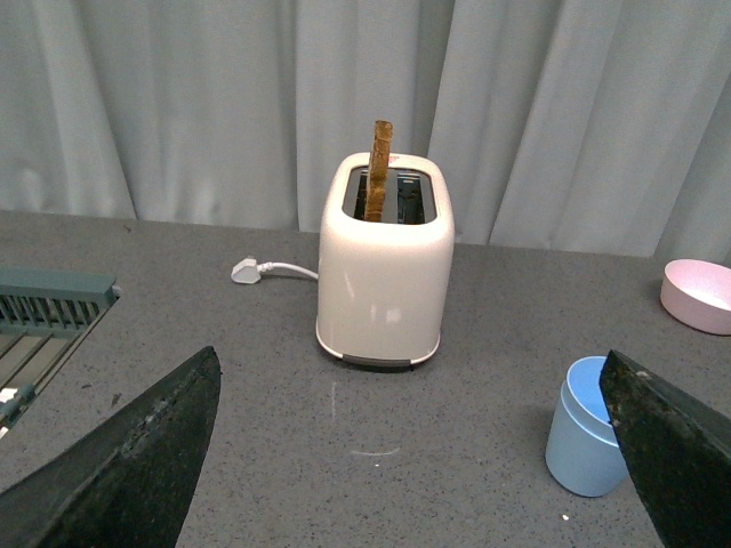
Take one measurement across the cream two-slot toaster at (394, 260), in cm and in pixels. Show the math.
True size: about 12.5 cm
Opposite edges: (319, 256), (450, 263)
Size in pixels = sqrt((450 - 319)^2 + (263 - 256)^2) = 131 px
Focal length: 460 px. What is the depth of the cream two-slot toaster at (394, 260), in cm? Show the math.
Depth = focal length * true size / size in pixels = 460 * 12.5 / 131 = 43.9 cm
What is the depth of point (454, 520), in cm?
36.1
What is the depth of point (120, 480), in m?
0.066
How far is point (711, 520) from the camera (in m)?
0.072
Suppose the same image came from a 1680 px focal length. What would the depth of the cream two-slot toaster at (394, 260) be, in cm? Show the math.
Depth = focal length * true size / size in pixels = 1680 * 12.5 / 131 = 160.3 cm
